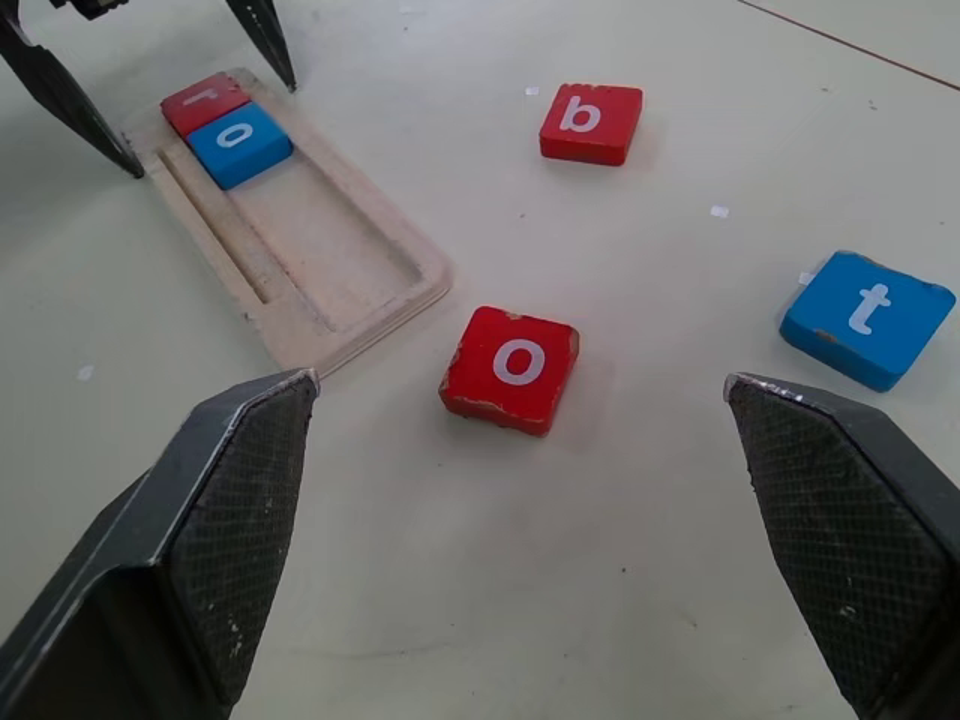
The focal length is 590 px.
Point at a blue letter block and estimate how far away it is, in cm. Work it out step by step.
Pixel: (242, 143)
Edge pixels: (204, 164), (276, 125)
Span in the image = √((276 - 204)² + (164 - 125)²) = 82 px
Physical span ≈ 3.2 cm
Distance from the camera = focal length · physical span / span in the image = 590 · 3.2 / 82 = 23.0 cm
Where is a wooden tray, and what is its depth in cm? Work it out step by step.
Pixel: (324, 266)
Edge pixels: (208, 261), (349, 165)
Span in the image = √((349 - 208)² + (261 - 165)²) = 171 px
Physical span ≈ 6.4 cm
Distance from the camera = focal length · physical span / span in the image = 590 · 6.4 / 171 = 22.1 cm
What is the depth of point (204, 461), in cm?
6.6
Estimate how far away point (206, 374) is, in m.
0.186
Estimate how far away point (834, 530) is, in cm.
7.2
